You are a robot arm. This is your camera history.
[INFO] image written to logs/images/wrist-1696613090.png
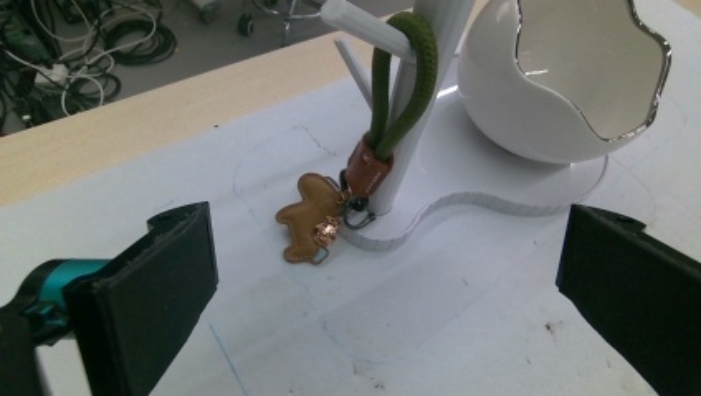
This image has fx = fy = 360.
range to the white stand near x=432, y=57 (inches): 4.9
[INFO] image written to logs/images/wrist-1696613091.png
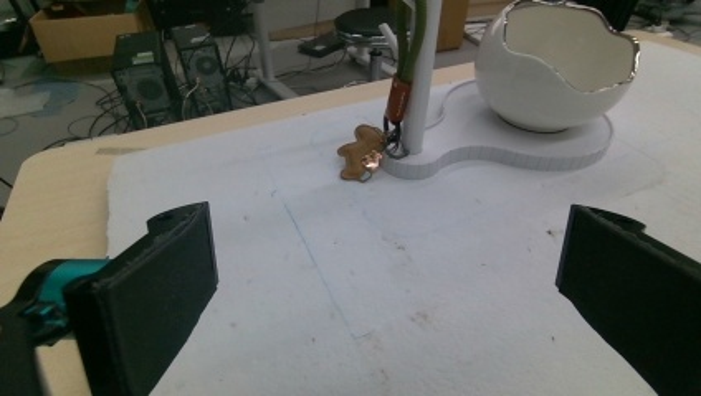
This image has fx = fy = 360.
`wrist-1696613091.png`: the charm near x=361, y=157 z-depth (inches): 12.6
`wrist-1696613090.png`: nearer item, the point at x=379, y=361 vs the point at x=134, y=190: point at x=379, y=361
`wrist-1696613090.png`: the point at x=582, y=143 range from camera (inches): 8.6
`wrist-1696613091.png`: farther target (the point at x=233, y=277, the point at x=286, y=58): point at x=286, y=58
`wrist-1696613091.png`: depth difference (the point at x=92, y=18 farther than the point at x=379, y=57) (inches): 19.2
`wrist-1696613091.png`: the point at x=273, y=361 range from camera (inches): 7.7
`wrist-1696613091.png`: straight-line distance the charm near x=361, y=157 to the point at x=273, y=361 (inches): 7.2
